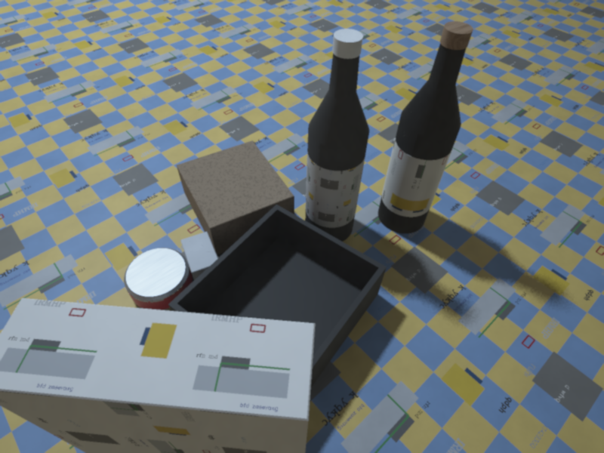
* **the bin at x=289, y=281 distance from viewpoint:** 0.574 meters
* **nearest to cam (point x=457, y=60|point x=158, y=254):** Point x=457, y=60
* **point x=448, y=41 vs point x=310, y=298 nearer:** Point x=448, y=41
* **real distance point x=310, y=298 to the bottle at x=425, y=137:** 0.257 meters
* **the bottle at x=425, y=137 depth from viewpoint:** 0.498 meters
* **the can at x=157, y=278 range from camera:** 0.537 meters
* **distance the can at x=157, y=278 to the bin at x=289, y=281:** 0.177 meters
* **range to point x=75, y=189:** 0.688 meters
